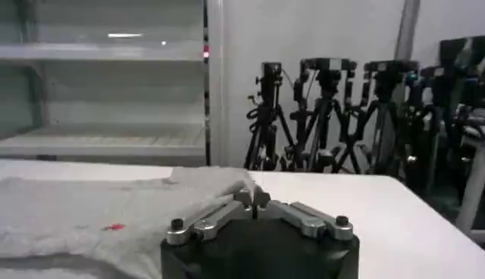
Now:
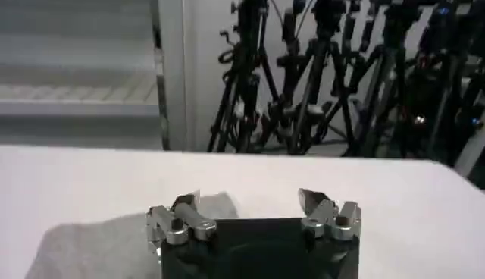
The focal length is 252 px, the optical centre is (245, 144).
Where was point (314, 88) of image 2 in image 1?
[321, 135]
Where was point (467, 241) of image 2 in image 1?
[384, 210]
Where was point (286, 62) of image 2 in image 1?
[297, 116]
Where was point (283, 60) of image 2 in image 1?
[295, 114]
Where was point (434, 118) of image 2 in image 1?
[430, 159]
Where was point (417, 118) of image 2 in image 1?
[409, 157]
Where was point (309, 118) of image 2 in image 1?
[321, 160]
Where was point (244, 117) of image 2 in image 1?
[266, 158]
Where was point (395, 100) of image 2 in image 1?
[393, 144]
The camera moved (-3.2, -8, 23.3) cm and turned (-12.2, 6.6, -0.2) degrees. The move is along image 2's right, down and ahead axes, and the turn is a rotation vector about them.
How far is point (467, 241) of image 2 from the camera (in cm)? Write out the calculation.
Same point in image 1: (384, 210)
Lens distortion: small
Without the rotation = (384, 210) rotated by (12.2, -6.6, 0.2) degrees = (345, 153)
Disparity in x = 345 - 467 = -122 px
Pixels from centre = 345 - 245 = 100 px
Depth = (focal length * move right - pixels from centre * move ahead) / disparity = (252 * (-3.2) - 100 * 23.3) / (-122) = (-806.4 - 2330) / (-122) = -3136.4 / (-122) = 25.7 cm
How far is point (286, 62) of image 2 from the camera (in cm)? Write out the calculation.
Same point in image 1: (297, 116)
Lens distortion: small
Without the rotation = (297, 116) rotated by (12.2, -6.6, 0.2) degrees = (269, 61)
Disparity in x = 269 - 286 = -17 px
Pixels from centre = 269 - 245 = 24 px
Depth = (focal length * move right - pixels from centre * move ahead) / disparity = (252 * (-3.2) - 24 * 23.3) / (-17) = (-806.4 - 559.2) / (-17) = -1365.6 / (-17) = 80.3 cm
